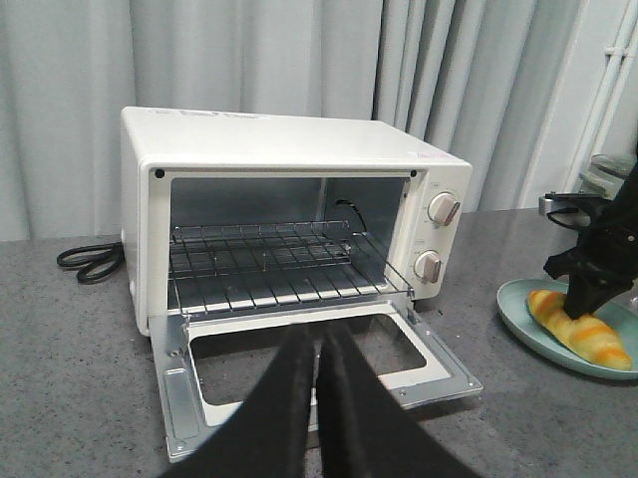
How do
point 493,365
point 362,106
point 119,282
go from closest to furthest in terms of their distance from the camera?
point 493,365
point 119,282
point 362,106

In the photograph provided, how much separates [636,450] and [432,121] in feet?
1.942

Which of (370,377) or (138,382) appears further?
(138,382)

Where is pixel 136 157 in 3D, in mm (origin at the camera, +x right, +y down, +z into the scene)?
(-161, -54, 432)

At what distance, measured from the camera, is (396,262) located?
58.5 centimetres

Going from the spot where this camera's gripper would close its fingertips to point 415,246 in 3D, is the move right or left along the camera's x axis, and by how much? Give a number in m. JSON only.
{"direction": "right", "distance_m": 0.111}

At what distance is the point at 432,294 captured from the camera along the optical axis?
602 millimetres

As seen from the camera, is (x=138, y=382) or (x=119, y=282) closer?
(x=138, y=382)

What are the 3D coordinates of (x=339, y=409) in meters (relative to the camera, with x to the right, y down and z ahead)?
(0.003, 0.030, 0.077)

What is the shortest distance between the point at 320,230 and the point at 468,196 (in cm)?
42.1

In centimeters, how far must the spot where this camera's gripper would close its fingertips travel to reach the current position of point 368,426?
4.5

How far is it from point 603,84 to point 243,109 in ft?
2.454

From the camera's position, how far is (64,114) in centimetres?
62.7

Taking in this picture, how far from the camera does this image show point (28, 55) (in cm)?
58.6

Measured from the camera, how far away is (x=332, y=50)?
756mm

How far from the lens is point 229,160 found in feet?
1.445

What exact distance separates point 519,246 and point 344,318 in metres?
0.477

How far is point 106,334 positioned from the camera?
0.510 metres

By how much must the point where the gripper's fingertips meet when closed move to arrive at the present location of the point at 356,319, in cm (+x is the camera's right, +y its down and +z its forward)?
(4.4, 8.5, 46.2)

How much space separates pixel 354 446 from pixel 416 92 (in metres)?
0.839

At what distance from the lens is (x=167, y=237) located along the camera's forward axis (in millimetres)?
451

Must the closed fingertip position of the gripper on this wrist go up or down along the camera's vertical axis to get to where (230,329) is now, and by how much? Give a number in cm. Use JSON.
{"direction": "down", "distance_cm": 7.6}

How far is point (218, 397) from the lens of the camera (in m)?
0.451

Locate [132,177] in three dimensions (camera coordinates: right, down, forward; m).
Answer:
(-0.179, -0.040, 0.472)

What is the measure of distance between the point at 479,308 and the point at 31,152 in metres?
0.619

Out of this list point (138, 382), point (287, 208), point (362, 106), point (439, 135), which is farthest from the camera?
point (439, 135)

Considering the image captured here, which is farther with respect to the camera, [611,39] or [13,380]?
[611,39]
